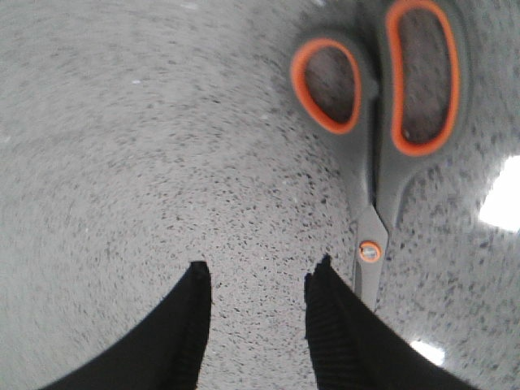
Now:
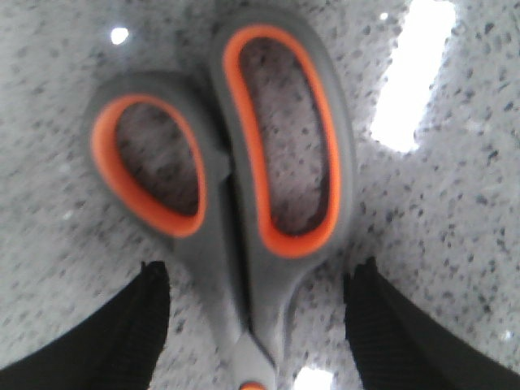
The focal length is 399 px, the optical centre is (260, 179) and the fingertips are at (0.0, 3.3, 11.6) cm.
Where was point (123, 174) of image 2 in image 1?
[306, 93]
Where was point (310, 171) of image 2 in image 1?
[436, 99]
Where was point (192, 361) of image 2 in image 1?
[330, 224]
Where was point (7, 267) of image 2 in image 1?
[223, 147]
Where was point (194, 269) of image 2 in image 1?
[341, 160]
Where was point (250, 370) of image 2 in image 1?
[369, 232]
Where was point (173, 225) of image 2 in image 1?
[332, 128]
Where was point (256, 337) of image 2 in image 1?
[377, 209]
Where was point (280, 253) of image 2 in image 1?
[404, 152]
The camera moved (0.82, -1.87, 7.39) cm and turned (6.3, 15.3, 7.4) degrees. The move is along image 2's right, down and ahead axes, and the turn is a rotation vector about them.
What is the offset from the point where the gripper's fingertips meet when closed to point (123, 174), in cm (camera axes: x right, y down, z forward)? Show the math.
Same point in image 1: (306, 93)
Lens distortion: small
Corrected for the turn = (306, 93) rotated by (-6.3, -15.3, -7.4) degrees = (190, 139)
Parallax in x = 190 - 123 = 67 px
Pixels from centre = 190 - 260 = -70 px
Depth = (focal length * move right - pixels from centre * move ahead) / parallax = (399 * 0.82 - (-70) * 7.39) / 67 = (327.18 - (-517.3)) / 67 = 844.48 / 67 = 12.6 cm
Right of the camera = (x - centre x) * depth / focal length = (123 - 260) * 12.6 / 399 = -4.3 cm
Down from the camera = (y - centre y) * depth / focal length = (174 - 179) * 12.6 / 399 = -0.2 cm
Offset = (right, down, depth) - fingertips = (-4.3, -0.2, 12.6) - (0.0, 3.3, 11.6) = (-4.3, -3.5, 1.0) cm
Is that point where the fingertips would close? no
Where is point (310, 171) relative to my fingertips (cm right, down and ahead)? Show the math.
Same point in image 1: (436, 99)
Lens distortion: small
Corrected for the turn = (436, 99) rotated by (-6.3, -15.3, -7.4) degrees = (310, 135)
Parallax in y = 135 - 171 = -36 px
Pixels from centre = 135 - 179 = -44 px
Depth = (focal length * move down - pixels from centre * move ahead) / parallax = (399 * (-1.87) - (-44) * 7.39) / (-36) = (-746.13 - (-325.16)) / (-36) = -420.97 / (-36) = 11.7 cm
Right of the camera = (x - centre x) * depth / focal length = (310 - 260) * 11.7 / 399 = 1.5 cm
Down from the camera = (y - centre y) * depth / focal length = (171 - 179) * 11.7 / 399 = -0.2 cm
Offset = (right, down, depth) - fingertips = (1.5, -0.2, 11.7) - (0.0, 3.3, 11.6) = (1.5, -3.5, 0.1) cm
Is that point where the fingertips would close? no
